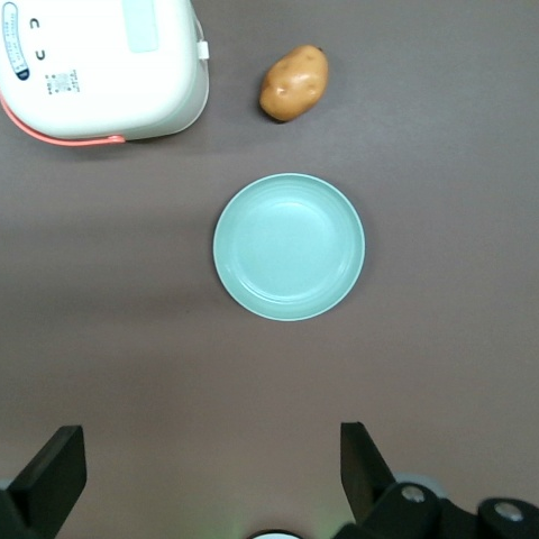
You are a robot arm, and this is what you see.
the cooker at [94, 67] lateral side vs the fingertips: Left.
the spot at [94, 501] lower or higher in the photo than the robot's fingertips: Lower.
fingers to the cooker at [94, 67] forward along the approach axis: 25.6 cm.
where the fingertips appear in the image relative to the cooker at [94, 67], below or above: Below.
